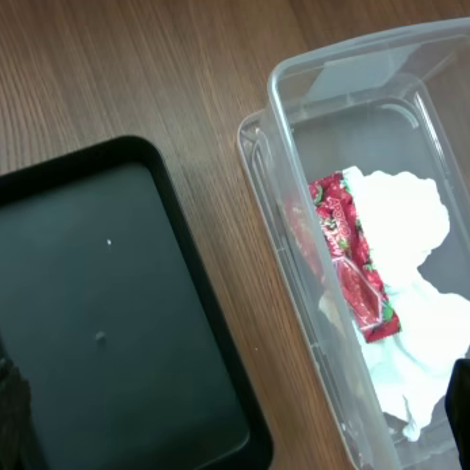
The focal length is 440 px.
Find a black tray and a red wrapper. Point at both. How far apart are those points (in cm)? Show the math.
Black tray: at (61, 275), depth ≈ 34.8 cm
Red wrapper: at (362, 282), depth ≈ 34.5 cm
Difference across the image ≈ 23.7 cm
Depth difference = 34.8 - 34.5 = 0.3 cm
Straight-line distance = sqrt(difference across the image^2 + depth difference^2) = sqrt(23.7^2 + 0.3^2) = 23.7 cm
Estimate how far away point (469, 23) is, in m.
0.321
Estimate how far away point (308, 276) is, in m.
0.368
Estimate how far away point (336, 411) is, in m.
0.369
